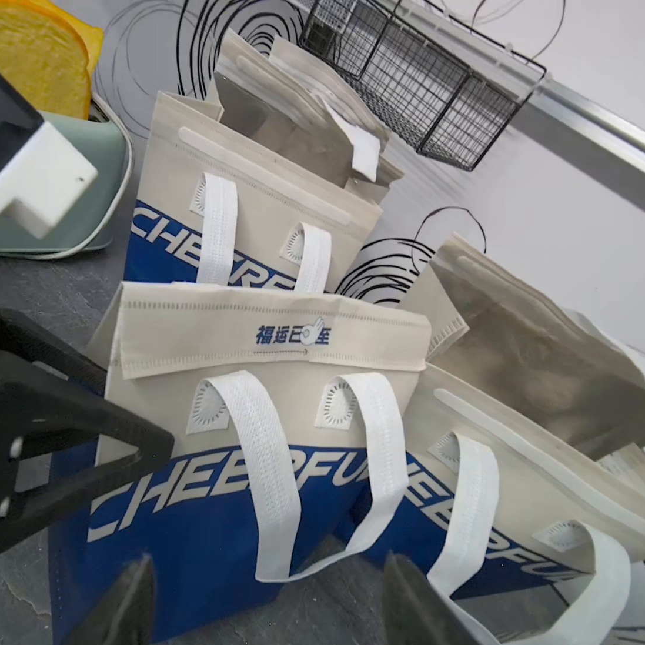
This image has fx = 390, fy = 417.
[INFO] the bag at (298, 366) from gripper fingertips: 127 mm
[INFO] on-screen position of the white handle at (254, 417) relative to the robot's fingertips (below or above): above
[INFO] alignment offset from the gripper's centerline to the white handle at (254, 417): left by 8 mm, down by 20 mm
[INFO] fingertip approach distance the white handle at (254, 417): 90 mm
